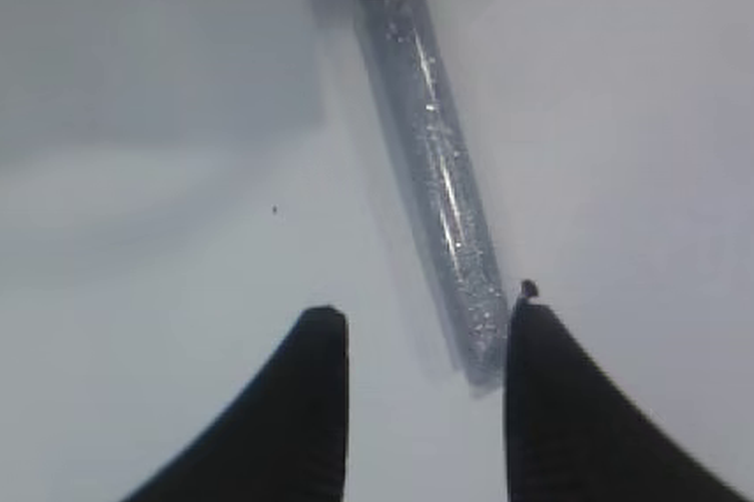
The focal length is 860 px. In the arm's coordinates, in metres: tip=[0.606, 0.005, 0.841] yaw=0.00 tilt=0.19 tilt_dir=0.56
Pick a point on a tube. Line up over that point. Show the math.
Tube: pixel (407, 110)
Spot straight below the gripper: (371, 196)
Gap right in the image ≈ 0.008 m
Gap up in the image ≈ 0.019 m
Image right, in the arm's axes = (cos(yaw), sin(yaw)) = (cos(0.00), sin(0.00)) = (1.000, 0.000)
Image up, in the arm's axes = (-sin(yaw), cos(yaw)) = (0.000, 1.000)
Move = gap right × image right + gap up × image up = 0.008 × (1.000, 0.000) + 0.019 × (0.000, 1.000) = (0.008, 0.019) m
Target = tip + move = (0.606, 0.005) + (0.008, 0.019) = (0.614, 0.024) m
Length of the move = √(0.008² + 0.019²) = 0.021 m
Lined up before moving (within 0.02 m)? 0.021 ≥ 0.02, so no
